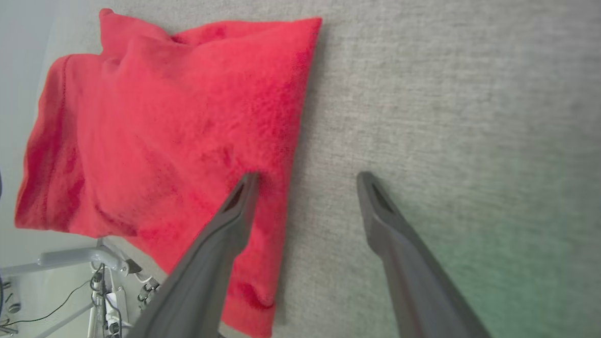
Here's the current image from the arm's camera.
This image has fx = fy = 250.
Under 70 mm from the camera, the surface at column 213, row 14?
No.

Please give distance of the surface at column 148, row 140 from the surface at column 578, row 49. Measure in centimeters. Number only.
16.7

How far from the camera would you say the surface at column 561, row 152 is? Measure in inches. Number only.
2.6

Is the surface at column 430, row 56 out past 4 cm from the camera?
Yes.

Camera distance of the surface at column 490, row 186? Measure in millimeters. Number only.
77

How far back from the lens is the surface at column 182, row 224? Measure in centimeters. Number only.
13.9

